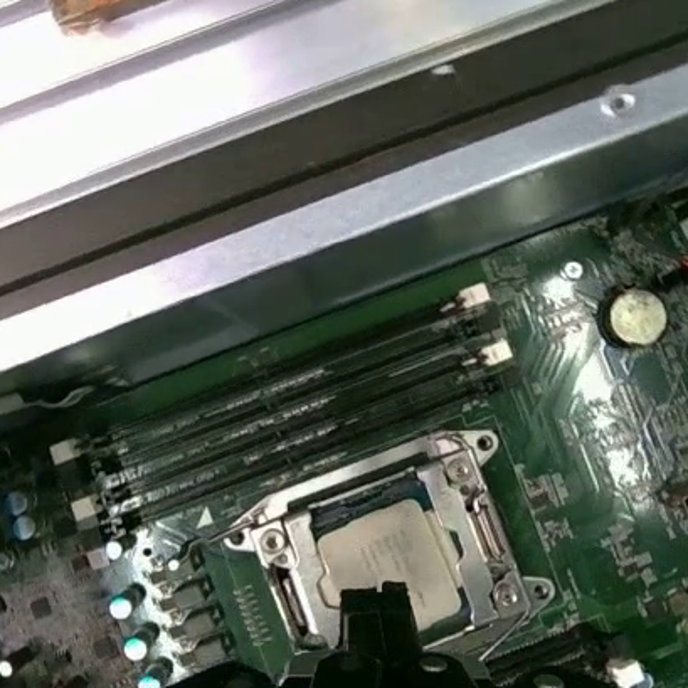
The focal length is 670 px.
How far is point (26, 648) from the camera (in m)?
0.23
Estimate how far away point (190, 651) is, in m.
0.23
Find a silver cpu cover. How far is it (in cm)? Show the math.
Location: (406, 517)
Opposite edges: (278, 602), (499, 518)
Size in pixels = sqrt((499 - 278)^2 + (602 - 518)^2) = 236 px
Physical size: about 8.2 cm
Distance from the camera = focal length * physical size / size in pixels = 670 * 8.2 / 236 = 23.3 cm
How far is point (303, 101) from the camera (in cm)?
27.0
